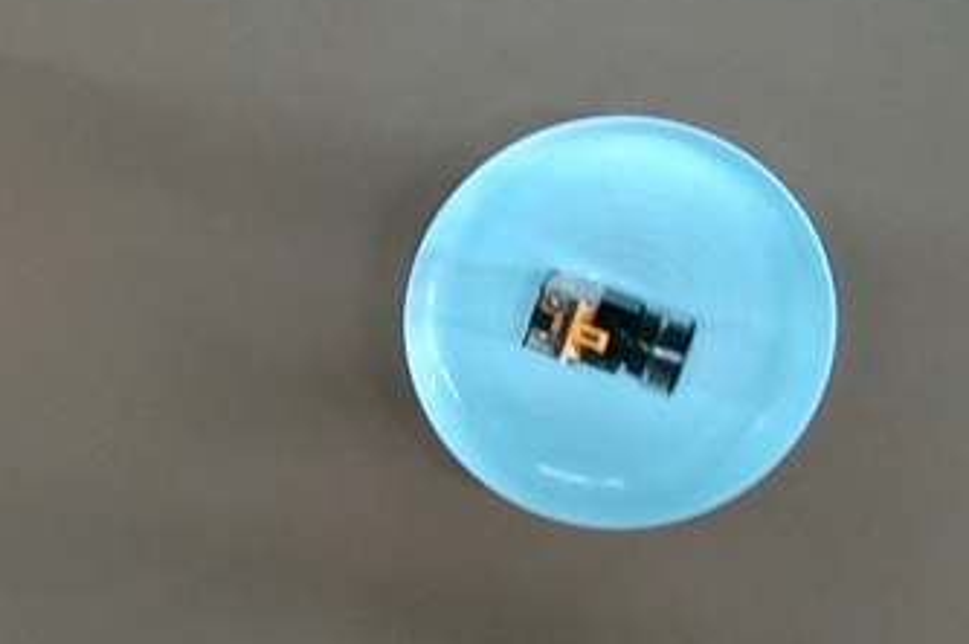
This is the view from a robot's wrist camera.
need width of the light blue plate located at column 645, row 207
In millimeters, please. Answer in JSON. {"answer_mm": 183}
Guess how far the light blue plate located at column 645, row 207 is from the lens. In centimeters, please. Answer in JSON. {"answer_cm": 48.0}
